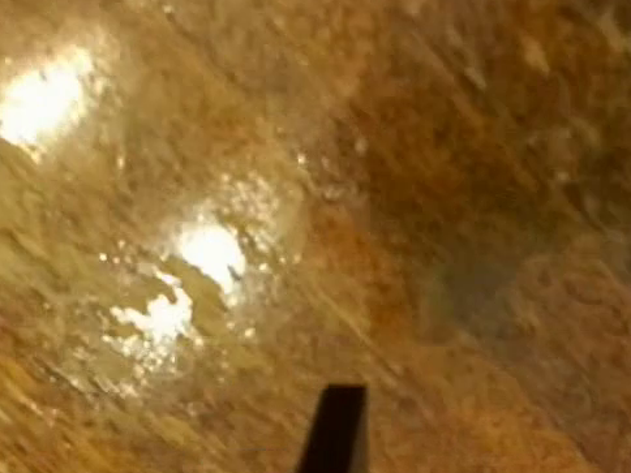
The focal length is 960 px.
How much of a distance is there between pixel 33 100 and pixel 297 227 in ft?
0.164

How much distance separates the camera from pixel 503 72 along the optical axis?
0.159 m

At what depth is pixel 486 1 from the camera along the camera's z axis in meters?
0.156

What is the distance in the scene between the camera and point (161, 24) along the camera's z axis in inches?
6.56

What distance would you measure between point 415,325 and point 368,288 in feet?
0.037

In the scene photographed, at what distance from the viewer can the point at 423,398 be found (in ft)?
0.602

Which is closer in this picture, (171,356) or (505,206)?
(505,206)

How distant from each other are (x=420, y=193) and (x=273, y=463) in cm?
6.6

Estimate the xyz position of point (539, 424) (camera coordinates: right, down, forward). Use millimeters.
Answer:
(44, 37, 181)

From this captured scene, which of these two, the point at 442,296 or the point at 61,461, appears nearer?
the point at 442,296

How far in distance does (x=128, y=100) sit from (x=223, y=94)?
0.017 meters

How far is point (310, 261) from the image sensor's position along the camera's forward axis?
177 millimetres

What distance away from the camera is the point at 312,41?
6.42 inches

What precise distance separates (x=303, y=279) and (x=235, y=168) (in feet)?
0.077

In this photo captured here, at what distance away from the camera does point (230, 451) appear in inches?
7.69

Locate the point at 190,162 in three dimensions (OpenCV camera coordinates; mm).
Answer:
(-21, -13, 174)

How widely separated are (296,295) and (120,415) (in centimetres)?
4.6

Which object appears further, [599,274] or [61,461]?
[61,461]

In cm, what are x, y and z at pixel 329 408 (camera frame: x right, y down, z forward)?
(0.2, 2.6, 14.5)

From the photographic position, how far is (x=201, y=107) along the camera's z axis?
0.559ft

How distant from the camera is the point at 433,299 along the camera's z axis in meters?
0.176
